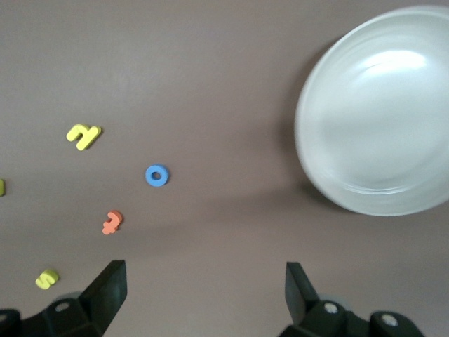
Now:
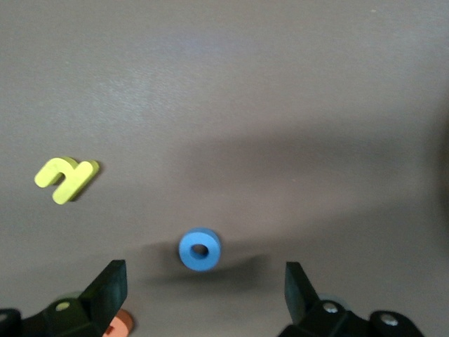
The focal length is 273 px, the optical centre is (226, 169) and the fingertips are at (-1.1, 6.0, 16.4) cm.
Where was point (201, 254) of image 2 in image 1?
[156, 178]
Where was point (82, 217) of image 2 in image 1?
[92, 157]
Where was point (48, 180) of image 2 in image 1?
[73, 137]
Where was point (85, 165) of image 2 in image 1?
[93, 129]
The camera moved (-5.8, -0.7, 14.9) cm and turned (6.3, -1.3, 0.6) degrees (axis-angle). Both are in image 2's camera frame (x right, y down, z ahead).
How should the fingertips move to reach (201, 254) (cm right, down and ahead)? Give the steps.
In image 1: (156, 178)
Lens distortion: small
Corrected for the turn = (156, 178) rotated by (-6.3, 1.3, -0.6) degrees = (162, 209)
Parallax in y = 209 − 254 = -45 px
Pixels from centre = 209 − 169 = 40 px
Depth = (focal length × move down − pixels from centre × move ahead) ÷ parallax = (273 × (-0.7) − 40 × 14.9) ÷ (-45) = (-191.1 − 596) ÷ (-45) = -787.1 ÷ (-45) = 17.5 cm
Right of the camera = (x − centre x) × depth ÷ focal length = (201 − 226) × 17.5 ÷ 273 = -1.6 cm
Down from the camera = (y − centre y) × depth ÷ focal length = (254 − 169) × 17.5 ÷ 273 = 5.4 cm
From the fingertips = (right, down, depth) − fingertips = (-1.6, 5.4, 17.5) − (-1.1, 6.0, 16.4) = (-0.5, -0.6, 1.1) cm
Between the fingers? maybe
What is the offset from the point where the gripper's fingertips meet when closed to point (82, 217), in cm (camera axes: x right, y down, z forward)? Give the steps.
In image 1: (92, 157)
Lens distortion: small
Corrected for the turn = (92, 157) rotated by (-6.3, 1.3, -0.6) degrees = (99, 188)
Parallax in y = 188 − 217 = -29 px
Pixels from centre = 188 − 169 = 19 px
Depth = (focal length × move down − pixels from centre × move ahead) ÷ parallax = (273 × (-0.7) − 19 × 14.9) ÷ (-29) = (-191.1 − 283.1) ÷ (-29) = -474.2 ÷ (-29) = 16.4 cm
Right of the camera = (x − centre x) × depth ÷ focal length = (82 − 226) × 16.4 ÷ 273 = -8.7 cm
Down from the camera = (y − centre y) × depth ÷ focal length = (217 − 169) × 16.4 ÷ 273 = 2.9 cm
From the fingertips = (right, down, depth) − fingertips = (-8.7, 2.9, 16.4) − (-1.1, 6.0, 16.4) = (-7.6, -3.1, 0.0) cm
Between the fingers? no
